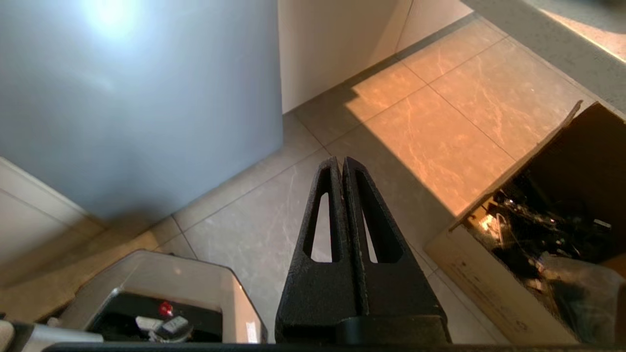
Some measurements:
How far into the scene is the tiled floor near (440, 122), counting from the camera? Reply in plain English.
It's about 137.3 centimeters away.

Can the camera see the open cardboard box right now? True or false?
True

